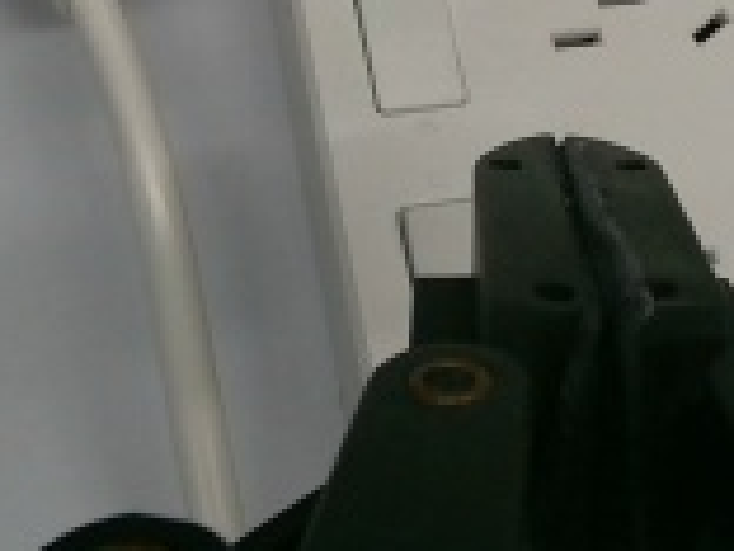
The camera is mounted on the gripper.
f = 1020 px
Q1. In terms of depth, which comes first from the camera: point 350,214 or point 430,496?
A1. I'd say point 430,496.

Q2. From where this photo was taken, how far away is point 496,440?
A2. 6.7 cm.

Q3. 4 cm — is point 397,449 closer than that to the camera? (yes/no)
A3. No

